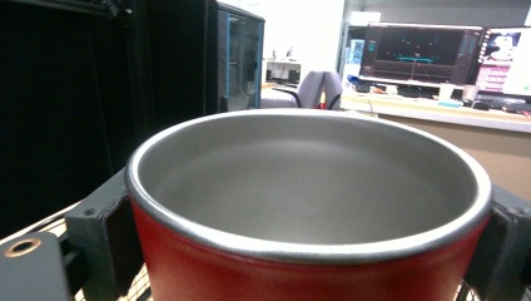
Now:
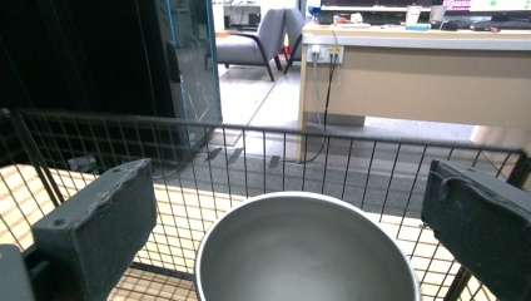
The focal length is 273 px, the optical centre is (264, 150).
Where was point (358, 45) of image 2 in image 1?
[392, 115]
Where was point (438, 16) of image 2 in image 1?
[471, 95]
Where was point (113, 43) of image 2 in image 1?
[179, 92]
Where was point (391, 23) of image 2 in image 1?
[424, 96]
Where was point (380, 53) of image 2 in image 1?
[412, 123]
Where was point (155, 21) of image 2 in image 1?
[216, 79]
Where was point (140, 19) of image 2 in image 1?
[205, 76]
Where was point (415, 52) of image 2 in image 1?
[446, 125]
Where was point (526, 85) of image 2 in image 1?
out of view
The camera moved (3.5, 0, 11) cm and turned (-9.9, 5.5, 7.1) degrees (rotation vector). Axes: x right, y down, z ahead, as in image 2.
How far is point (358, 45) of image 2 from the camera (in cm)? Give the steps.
Match in image 1: (392, 115)
Lens distortion: small
Without the rotation = (392, 115) rotated by (9.9, -5.5, -7.1) degrees = (358, 54)
Parallax in y = 54 - 45 = 9 px, too small to triangulate
Estimated depth: about 126.7 cm
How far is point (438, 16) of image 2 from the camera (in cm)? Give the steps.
Match in image 1: (471, 95)
Lens distortion: small
Without the rotation = (471, 95) rotated by (9.9, -5.5, -7.1) degrees = (432, 25)
Parallax in y = 25 - 16 = 9 px, too small to triangulate
Estimated depth: about 142.8 cm
